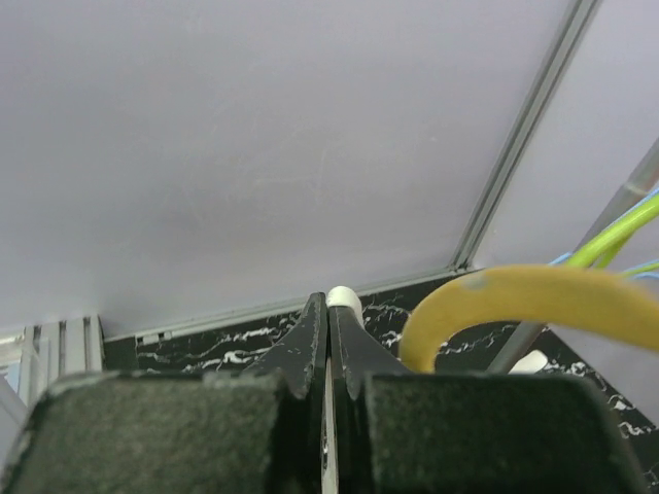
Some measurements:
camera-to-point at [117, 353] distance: 22.2 inches
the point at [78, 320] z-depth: 22.7 inches
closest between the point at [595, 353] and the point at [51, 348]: the point at [51, 348]
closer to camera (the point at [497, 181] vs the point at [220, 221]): the point at [220, 221]
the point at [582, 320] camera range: 3.0 inches
